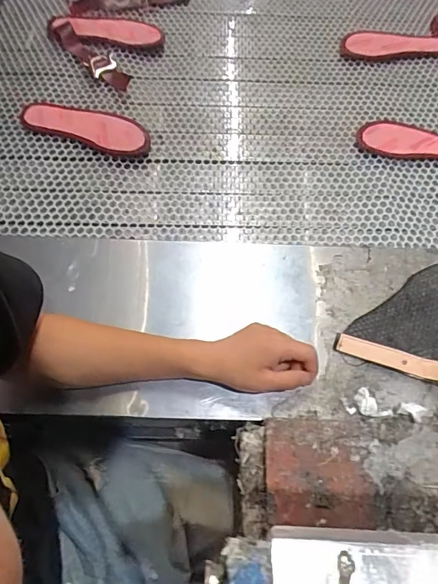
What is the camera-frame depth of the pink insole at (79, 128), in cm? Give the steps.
Edges: (21, 112), (150, 144)
Actual span across the view ≈ 22.7 cm
Apparent span = √((150 − 21)² + (144 − 112)²) = 133 px
Focal length ≈ 430 px
Depth = focal length × actual span / apparent span = 430 × 22.7 / 133 = 73.4 cm
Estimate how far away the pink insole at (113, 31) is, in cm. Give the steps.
Edges: (49, 21), (164, 40)
Actual span across the view ≈ 22.6 cm
Apparent span = √((164 − 49)² + (40 − 21)²) = 117 px
Depth = focal length × actual span / apparent span = 430 × 22.6 / 117 = 83.1 cm
